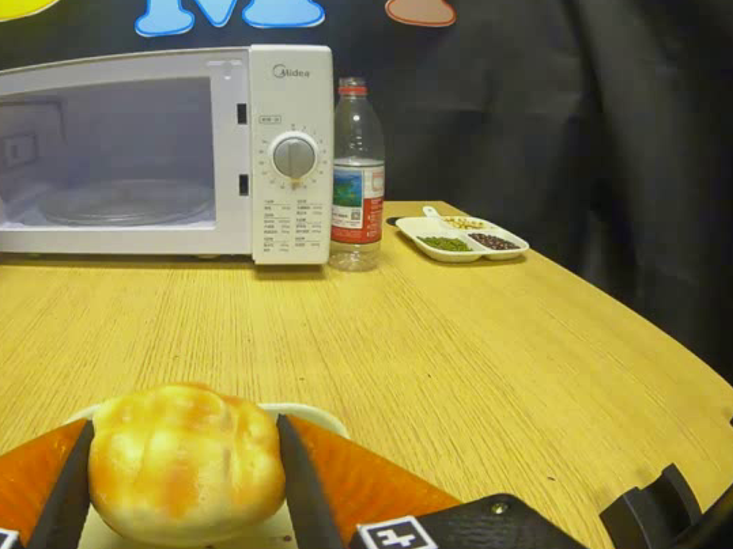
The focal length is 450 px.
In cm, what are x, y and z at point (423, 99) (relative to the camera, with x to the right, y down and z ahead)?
(13.0, -35.8, 77.4)

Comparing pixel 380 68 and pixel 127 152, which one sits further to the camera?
pixel 380 68

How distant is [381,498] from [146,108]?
453 mm

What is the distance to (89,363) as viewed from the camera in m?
0.253

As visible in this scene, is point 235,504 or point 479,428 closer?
point 235,504

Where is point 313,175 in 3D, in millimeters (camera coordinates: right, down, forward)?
(-46, -104, 405)

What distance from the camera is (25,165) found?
15.53 inches

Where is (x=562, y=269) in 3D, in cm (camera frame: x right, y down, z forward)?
(26.2, -0.3, 54.3)

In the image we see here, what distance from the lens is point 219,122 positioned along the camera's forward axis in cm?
38.2

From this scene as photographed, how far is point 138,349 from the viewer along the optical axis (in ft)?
0.924

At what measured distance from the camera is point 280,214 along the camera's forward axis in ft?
1.374

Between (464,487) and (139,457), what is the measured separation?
0.565 ft

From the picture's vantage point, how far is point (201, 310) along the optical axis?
354mm

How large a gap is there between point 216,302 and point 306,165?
0.164m

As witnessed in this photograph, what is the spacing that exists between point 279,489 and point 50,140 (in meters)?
0.498

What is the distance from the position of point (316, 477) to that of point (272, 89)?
1.175 ft

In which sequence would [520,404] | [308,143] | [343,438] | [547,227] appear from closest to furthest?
[343,438] → [520,404] → [308,143] → [547,227]

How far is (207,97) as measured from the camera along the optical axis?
0.390m

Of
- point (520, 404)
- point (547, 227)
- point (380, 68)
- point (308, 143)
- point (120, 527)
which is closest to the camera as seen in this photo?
point (120, 527)

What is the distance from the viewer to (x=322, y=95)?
1.220ft

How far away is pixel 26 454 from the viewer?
8.9 cm

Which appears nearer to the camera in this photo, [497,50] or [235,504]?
[235,504]

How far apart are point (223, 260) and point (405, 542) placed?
43.7 centimetres
